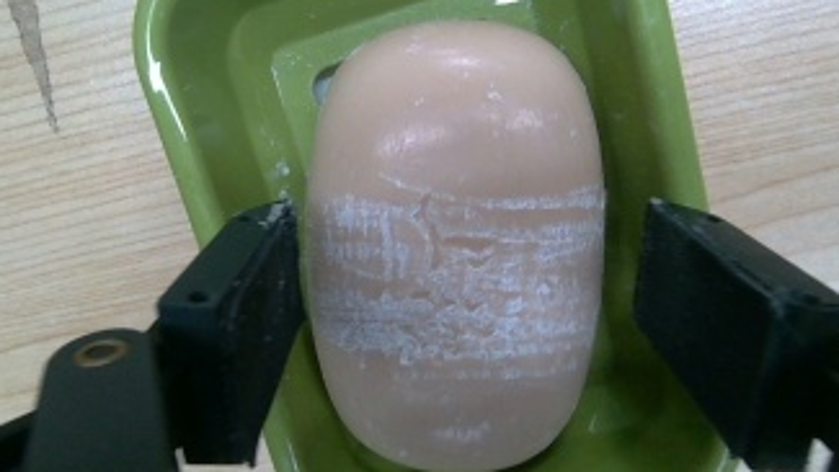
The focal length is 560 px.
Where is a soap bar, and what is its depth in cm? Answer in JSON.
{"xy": [453, 223], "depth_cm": 8.6}
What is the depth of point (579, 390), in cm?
9.7
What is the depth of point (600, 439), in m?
0.124
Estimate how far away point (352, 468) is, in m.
0.127
